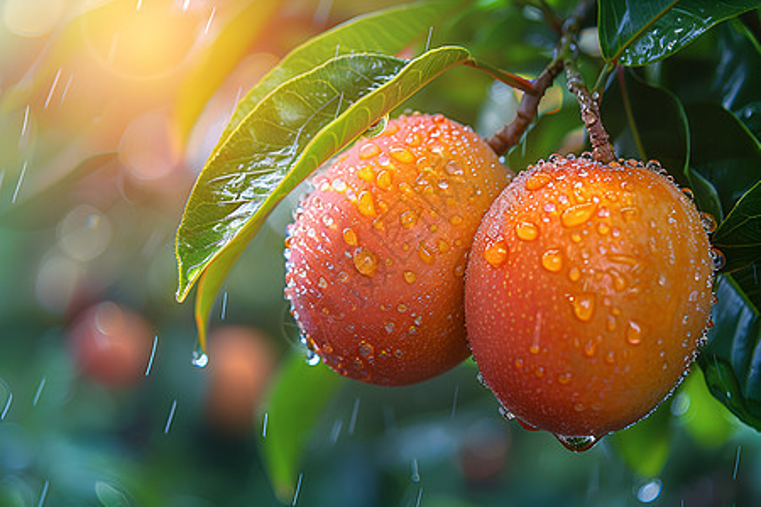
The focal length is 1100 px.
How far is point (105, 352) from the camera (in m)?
0.728
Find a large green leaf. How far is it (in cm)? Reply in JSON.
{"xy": [288, 156], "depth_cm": 30.1}
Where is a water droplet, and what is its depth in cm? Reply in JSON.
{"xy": [577, 443], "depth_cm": 34.7}
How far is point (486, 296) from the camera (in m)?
0.319
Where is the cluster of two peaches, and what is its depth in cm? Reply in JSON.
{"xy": [503, 274], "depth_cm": 31.5}
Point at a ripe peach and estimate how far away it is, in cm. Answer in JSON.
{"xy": [587, 294], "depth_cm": 30.3}
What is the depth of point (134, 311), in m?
0.752
